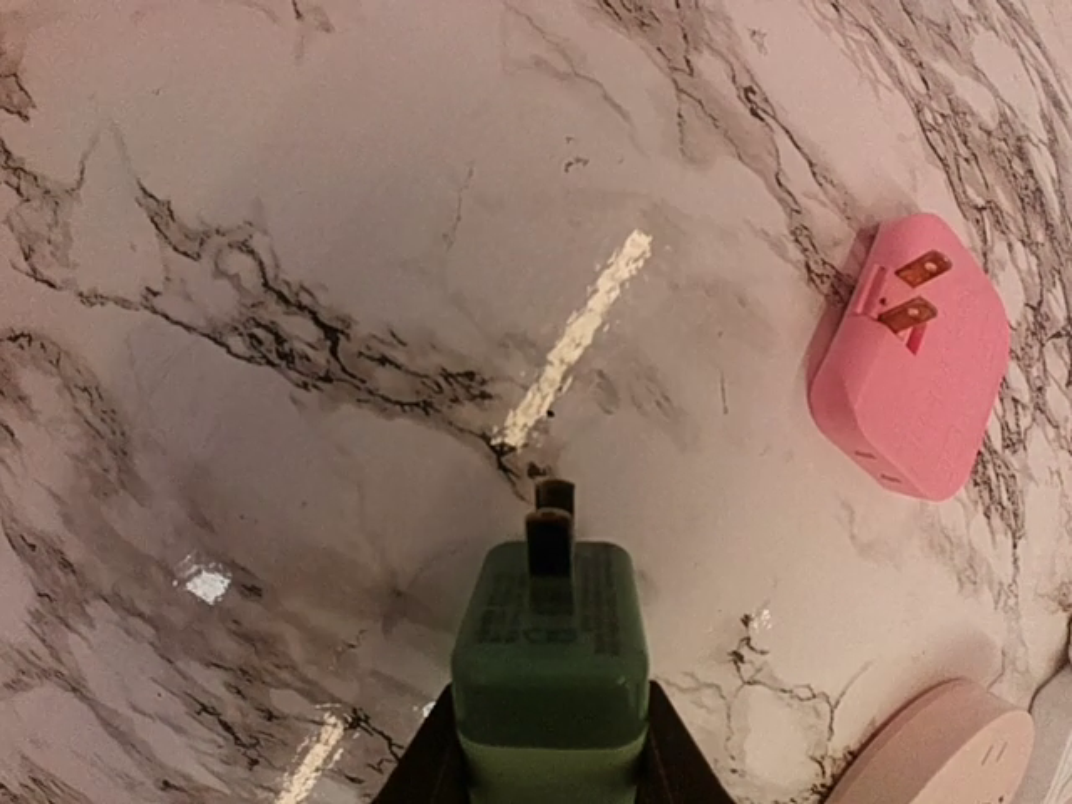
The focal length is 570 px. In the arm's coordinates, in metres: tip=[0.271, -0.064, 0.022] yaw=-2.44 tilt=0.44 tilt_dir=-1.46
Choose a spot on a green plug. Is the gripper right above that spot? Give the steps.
Green plug: pixel (548, 662)
Going straight down, the gripper lands at: (552, 707)
Error right in the image: about -0.007 m
Error up in the image: about 0.024 m
Image right, in the arm's axes = (cos(yaw), sin(yaw)) = (cos(-2.44), sin(-2.44)) = (-0.764, -0.645)
Image up, in the arm's axes = (-sin(yaw), cos(yaw)) = (0.645, -0.764)
Move = error right * image right + error up * image up = -0.007 * (-0.764, -0.645) + 0.024 * (0.645, -0.764) = (0.021, -0.014) m
Target = tip + move = (0.271, -0.064) + (0.021, -0.014) = (0.292, -0.078) m
Distance to move = sqrt(0.021^2 + (-0.014)^2) = 0.025 m
Lined up (within 0.02 m)? 0.025 >= 0.02, so no
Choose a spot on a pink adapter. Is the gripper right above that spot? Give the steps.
Pink adapter: pixel (907, 384)
Going straight down, the gripper lands at: (552, 707)
Error right in the image: about 0.087 m
Error up in the image: about 0.057 m
Image right, in the arm's axes = (cos(yaw), sin(yaw)) = (cos(-2.44), sin(-2.44)) = (-0.764, -0.645)
Image up, in the arm's axes = (-sin(yaw), cos(yaw)) = (0.645, -0.764)
Move = error right * image right + error up * image up = 0.087 * (-0.764, -0.645) + 0.057 * (0.645, -0.764) = (-0.030, -0.100) m
Target = tip + move = (0.271, -0.064) + (-0.030, -0.100) = (0.241, -0.164) m
Distance to move = sqrt((-0.030)^2 + (-0.100)^2) = 0.104 m
Lined up (within 0.02 m)? 0.104 >= 0.02, so no
